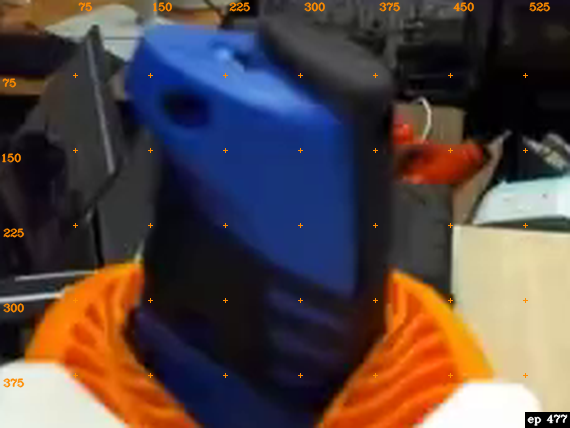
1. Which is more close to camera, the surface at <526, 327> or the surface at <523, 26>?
The surface at <526, 327>
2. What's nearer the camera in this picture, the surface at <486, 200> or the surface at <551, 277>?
The surface at <551, 277>
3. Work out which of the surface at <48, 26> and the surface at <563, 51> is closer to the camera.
The surface at <48, 26>
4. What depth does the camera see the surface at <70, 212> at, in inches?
Approx. 29.3 inches
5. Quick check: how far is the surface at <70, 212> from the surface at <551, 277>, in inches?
Approx. 17.1 inches
